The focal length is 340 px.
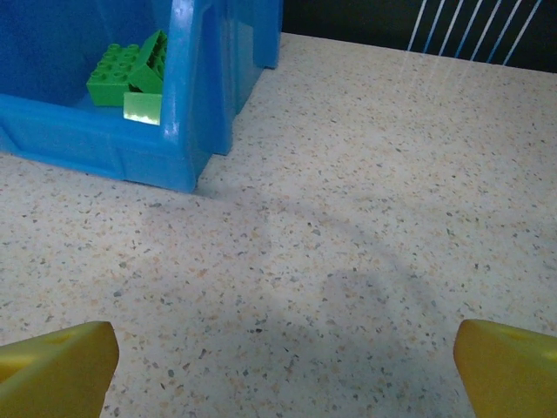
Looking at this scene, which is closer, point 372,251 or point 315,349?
point 315,349

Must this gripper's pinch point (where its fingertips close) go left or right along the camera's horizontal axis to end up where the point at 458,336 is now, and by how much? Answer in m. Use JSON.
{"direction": "right", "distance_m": 0.048}

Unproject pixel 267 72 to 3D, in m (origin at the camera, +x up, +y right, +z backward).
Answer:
(0.135, -0.012, -0.328)

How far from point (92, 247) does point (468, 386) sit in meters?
0.187

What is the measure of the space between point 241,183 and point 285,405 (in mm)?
135

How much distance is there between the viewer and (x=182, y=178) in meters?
0.182

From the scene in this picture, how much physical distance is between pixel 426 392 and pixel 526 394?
0.307 ft

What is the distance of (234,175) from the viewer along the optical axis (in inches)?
9.19

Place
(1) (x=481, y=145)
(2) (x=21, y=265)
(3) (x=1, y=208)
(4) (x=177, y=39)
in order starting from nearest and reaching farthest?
(4) (x=177, y=39), (2) (x=21, y=265), (3) (x=1, y=208), (1) (x=481, y=145)

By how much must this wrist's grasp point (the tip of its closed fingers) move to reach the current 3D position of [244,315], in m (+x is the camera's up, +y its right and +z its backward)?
(-0.017, -0.019, -0.076)

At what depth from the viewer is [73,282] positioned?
175mm

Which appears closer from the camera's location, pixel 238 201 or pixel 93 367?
pixel 93 367

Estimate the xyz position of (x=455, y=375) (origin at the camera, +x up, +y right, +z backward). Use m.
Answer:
(-0.075, 0.081, -0.155)

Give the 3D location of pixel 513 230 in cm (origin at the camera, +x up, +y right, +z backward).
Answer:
(-1.1, 14.9, -21.4)

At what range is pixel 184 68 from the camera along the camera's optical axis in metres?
0.155

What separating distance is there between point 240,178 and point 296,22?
0.277m

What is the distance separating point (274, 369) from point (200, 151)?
0.441 feet

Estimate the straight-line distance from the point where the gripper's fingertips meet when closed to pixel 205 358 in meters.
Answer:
0.078

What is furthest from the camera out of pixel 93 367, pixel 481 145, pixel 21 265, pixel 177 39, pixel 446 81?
pixel 446 81

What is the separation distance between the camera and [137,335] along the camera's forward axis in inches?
6.29

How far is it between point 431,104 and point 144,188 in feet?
0.835

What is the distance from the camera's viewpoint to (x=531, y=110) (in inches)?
12.20

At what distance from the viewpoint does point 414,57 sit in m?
0.368

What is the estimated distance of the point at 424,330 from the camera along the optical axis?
0.169 metres

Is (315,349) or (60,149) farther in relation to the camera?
(60,149)

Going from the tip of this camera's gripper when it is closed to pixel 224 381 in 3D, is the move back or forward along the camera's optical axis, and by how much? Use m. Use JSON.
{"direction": "forward", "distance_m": 0.056}

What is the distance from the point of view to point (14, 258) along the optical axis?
7.20 inches
